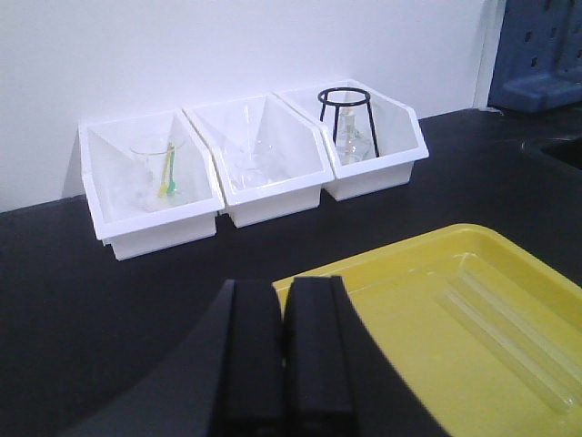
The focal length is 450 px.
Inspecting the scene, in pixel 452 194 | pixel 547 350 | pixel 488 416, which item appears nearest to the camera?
pixel 488 416

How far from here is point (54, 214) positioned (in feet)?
2.214

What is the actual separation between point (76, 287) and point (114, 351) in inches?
4.82

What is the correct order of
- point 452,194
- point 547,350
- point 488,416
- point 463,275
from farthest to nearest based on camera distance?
1. point 452,194
2. point 463,275
3. point 547,350
4. point 488,416

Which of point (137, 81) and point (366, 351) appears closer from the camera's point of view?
point (366, 351)

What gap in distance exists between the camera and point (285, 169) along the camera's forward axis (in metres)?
0.735

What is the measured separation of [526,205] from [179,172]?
1.640ft

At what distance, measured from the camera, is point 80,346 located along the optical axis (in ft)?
1.500

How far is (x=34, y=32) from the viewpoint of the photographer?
59.6 centimetres

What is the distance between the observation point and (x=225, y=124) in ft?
2.478

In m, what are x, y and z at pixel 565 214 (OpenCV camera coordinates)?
(0.389, 0.017, 0.618)

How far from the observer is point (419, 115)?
0.931m

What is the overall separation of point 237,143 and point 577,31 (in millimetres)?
775

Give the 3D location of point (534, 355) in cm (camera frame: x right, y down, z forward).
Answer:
(23.7, 14.3, 42.2)

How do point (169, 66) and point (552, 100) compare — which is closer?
point (169, 66)

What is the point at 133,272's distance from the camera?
0.551 metres

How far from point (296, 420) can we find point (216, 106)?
70.0cm

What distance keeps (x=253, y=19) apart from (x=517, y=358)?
0.577 m

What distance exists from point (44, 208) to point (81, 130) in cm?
13.9

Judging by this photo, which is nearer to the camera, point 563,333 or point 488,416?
point 488,416

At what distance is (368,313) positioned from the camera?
47.5 cm

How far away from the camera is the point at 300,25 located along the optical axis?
73.9 cm

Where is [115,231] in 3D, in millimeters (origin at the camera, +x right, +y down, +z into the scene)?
(-191, 35, 525)
